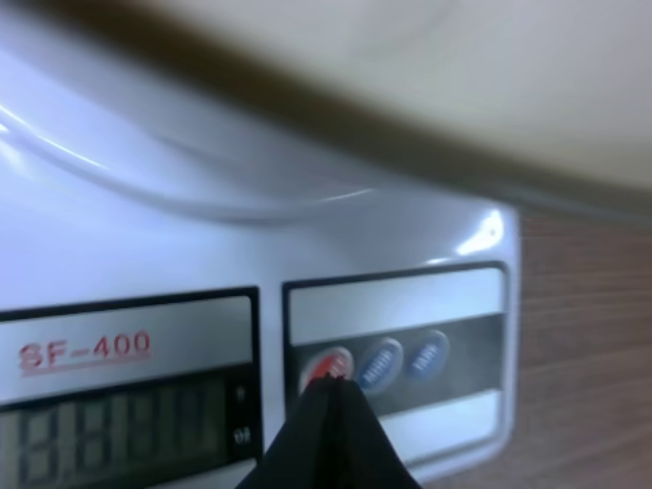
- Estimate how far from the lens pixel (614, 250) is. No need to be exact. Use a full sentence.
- In this image, the depth of pixel (614, 250) is roughly 175 millimeters.
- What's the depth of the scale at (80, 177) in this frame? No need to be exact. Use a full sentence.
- The scale at (80, 177) sits 85 millimeters from the camera.
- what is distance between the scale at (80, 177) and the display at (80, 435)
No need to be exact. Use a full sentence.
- The 3D distance between the scale at (80, 177) and the display at (80, 435) comes to 50 millimeters.
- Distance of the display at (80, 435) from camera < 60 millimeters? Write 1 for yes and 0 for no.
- 0
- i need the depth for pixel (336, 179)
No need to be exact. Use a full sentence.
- Pixel (336, 179) sits 107 millimeters from the camera.
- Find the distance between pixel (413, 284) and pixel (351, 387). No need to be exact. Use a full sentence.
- The distance separating pixel (413, 284) and pixel (351, 387) is roughly 37 millimeters.
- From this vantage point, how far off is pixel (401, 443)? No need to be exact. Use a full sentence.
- The camera sees pixel (401, 443) at a depth of 117 millimeters.
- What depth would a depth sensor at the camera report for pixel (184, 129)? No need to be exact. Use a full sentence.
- The camera sees pixel (184, 129) at a depth of 96 millimeters.
